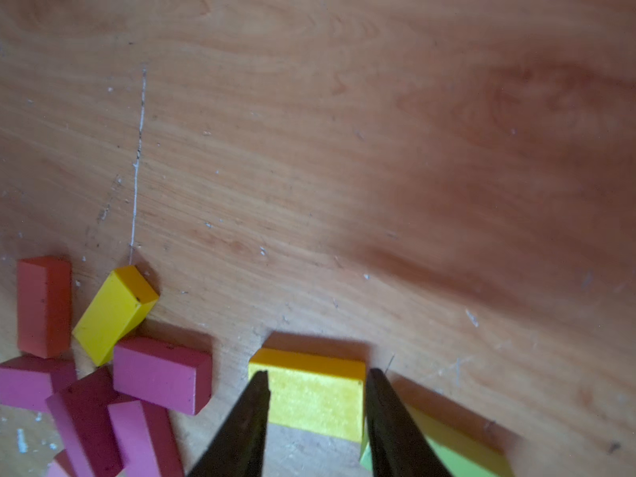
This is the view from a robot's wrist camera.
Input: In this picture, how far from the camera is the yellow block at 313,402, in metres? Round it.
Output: About 0.13 metres from the camera.
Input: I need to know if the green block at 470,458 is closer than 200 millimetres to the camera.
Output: yes
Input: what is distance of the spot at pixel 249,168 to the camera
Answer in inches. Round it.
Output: Estimated at 6 inches.
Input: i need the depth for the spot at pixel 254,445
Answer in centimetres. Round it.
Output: The depth is 8 centimetres.
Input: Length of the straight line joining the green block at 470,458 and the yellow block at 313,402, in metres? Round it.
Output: They're about 0.07 metres apart.
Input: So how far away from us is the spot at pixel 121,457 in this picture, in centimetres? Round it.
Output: Somewhere near 18 centimetres.
